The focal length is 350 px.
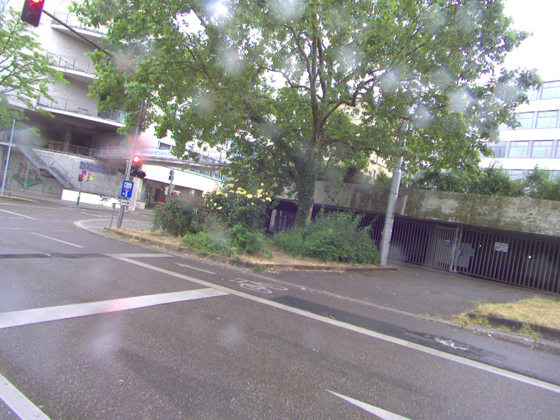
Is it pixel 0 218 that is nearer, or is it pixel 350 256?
pixel 350 256

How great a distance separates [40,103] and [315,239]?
3822 centimetres

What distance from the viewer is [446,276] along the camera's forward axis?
50.7ft

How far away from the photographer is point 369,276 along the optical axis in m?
12.1

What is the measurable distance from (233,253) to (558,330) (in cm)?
776

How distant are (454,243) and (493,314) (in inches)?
514

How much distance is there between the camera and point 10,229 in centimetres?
1171

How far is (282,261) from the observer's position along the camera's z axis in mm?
10997

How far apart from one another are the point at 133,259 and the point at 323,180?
17563 mm

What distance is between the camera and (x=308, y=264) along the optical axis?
1137cm

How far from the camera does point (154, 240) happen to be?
12211mm

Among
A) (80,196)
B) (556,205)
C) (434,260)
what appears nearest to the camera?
(556,205)

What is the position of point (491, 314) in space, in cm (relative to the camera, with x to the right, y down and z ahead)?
(408, 194, 637)

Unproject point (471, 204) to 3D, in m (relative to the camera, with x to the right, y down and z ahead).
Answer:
(9.73, -0.26, 16.92)

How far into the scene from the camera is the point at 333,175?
21074mm

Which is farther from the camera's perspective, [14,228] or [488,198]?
[488,198]

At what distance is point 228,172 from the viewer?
21.3 metres

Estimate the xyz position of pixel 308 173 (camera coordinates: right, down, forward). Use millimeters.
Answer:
(1358, -1641, 16128)

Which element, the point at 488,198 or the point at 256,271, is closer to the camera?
the point at 256,271

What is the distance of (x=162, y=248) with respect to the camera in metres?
11.7

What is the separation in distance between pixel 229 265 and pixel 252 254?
5.64ft

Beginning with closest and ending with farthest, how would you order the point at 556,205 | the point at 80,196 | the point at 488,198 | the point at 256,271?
1. the point at 256,271
2. the point at 556,205
3. the point at 488,198
4. the point at 80,196

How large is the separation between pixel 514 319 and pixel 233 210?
7929 mm
